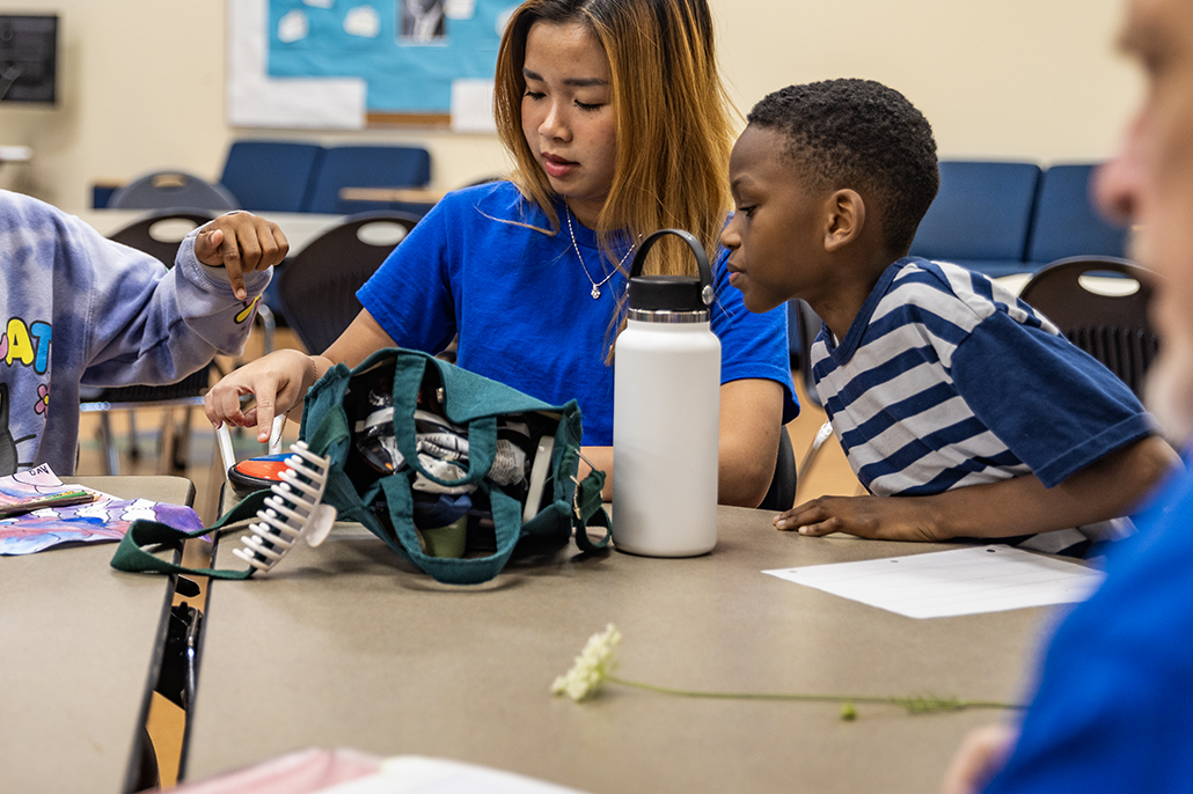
> Please tell me the depth of the paper with watercolor art as seen from the camera.
A) 4.06m B) 2.06m
B
> From the camera's viewpoint, is pixel [1139, 640] closer in than the white insulated water bottle?
A) Yes B) No
A
> How far off is pixel [558, 345] from whoever took this picture?
A) 2.51m B) 3.86m
A
> Give the depth of pixel [590, 28] relative to the camera.
A) 1.56m B) 2.45m
B
> Could you estimate how far pixel [1081, 380] is from the camera?
A) 1.99m B) 6.16m C) 3.50m
A
